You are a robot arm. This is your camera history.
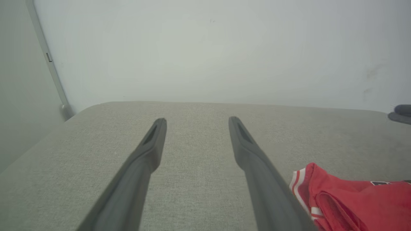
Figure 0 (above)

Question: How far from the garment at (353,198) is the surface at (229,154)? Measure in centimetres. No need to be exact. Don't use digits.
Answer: Eighteen centimetres.

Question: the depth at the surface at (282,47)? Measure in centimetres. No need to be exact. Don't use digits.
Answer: Sixty-two centimetres.

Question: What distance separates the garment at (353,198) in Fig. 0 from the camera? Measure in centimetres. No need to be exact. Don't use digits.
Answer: Nineteen centimetres.

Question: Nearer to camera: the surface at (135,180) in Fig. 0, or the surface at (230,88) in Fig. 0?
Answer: The surface at (135,180) in Fig. 0.

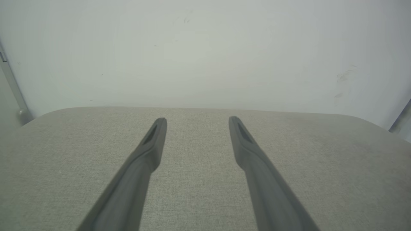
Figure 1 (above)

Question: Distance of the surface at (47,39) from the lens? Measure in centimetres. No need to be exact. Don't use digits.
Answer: Fifty-two centimetres.

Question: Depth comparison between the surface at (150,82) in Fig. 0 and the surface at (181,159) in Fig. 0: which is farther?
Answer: The surface at (150,82) in Fig. 0.

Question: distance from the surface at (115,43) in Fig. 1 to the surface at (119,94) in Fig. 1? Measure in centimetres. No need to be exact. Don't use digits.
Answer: Nineteen centimetres.

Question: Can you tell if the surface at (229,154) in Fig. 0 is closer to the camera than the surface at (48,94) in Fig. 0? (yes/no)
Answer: Yes.

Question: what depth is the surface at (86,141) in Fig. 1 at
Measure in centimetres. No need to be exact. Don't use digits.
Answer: Thirty-one centimetres.

